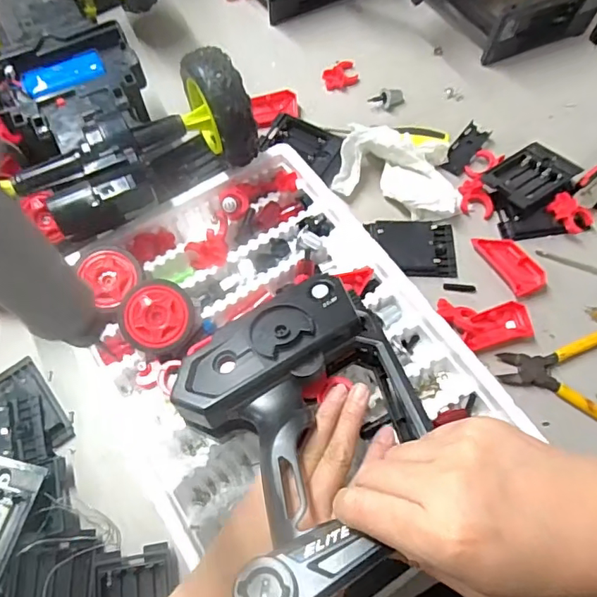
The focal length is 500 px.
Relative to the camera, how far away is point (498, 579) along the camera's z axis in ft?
0.658

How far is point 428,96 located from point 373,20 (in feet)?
0.427

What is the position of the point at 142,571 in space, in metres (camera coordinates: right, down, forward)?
(-0.112, 0.197, 0.356)

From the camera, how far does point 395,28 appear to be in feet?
1.939

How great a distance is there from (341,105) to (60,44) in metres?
0.280

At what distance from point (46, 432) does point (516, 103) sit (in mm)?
555

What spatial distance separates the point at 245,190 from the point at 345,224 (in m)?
0.094

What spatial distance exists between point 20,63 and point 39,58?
0.017 meters

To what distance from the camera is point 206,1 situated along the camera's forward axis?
61.2cm

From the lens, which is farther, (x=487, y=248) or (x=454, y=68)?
(x=454, y=68)

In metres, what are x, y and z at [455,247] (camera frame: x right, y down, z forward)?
(0.146, -0.048, 0.474)

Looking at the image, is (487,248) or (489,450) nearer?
(489,450)

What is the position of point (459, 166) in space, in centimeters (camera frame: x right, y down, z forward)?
(16.0, -13.1, 51.0)

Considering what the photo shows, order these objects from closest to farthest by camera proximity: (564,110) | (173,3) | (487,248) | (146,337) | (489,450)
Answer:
(489,450) < (146,337) < (487,248) < (564,110) < (173,3)

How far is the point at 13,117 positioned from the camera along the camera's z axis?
0.412 m

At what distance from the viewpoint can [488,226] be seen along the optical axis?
485mm

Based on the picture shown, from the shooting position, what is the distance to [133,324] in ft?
1.246

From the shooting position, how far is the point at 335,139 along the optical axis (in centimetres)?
51.1

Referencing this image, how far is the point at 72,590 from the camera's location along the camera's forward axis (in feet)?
1.139

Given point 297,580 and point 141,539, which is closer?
point 297,580

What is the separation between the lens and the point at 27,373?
0.414 metres

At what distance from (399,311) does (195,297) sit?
6.80 inches

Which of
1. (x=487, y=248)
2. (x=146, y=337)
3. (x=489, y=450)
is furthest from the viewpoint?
(x=487, y=248)
